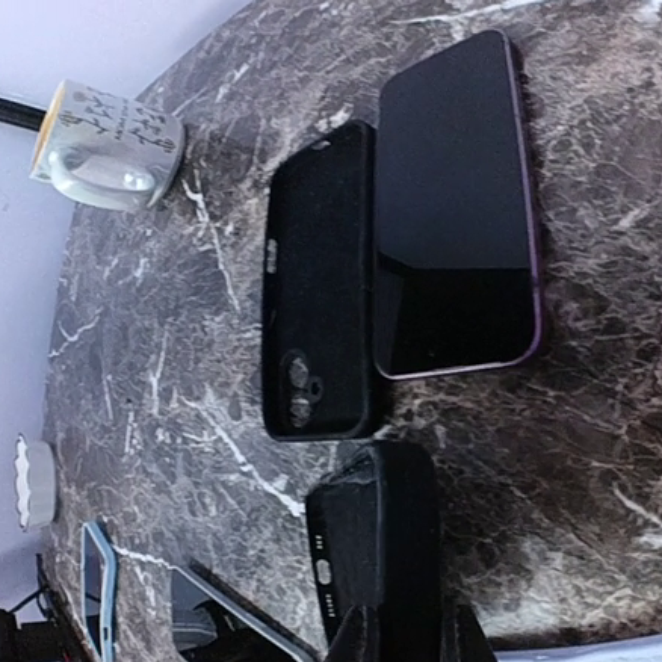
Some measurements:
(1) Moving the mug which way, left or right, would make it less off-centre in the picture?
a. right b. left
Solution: a
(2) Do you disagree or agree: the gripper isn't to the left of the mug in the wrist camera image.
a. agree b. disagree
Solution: a
